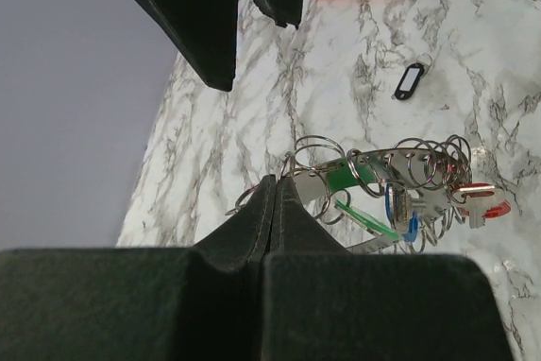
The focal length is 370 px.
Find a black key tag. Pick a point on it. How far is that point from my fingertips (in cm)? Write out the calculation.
Where the fingertips would meet: at (278, 185), depth: about 14.9 cm
Black key tag: at (416, 70), depth: about 41.4 cm
Ahead = object depth - fingertip depth = 41.4 - 14.9 = 26.5 cm
Right of the fingertips: about 14.4 cm
Down from the fingertips: about -9.5 cm
Straight-line distance = sqrt(ahead^2 + right^2 + down^2) = sqrt(26.5^2 + 14.4^2 + (-9.5)^2) = 31.6 cm
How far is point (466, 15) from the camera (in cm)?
40.9
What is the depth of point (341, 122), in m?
0.456
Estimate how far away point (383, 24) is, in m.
0.487
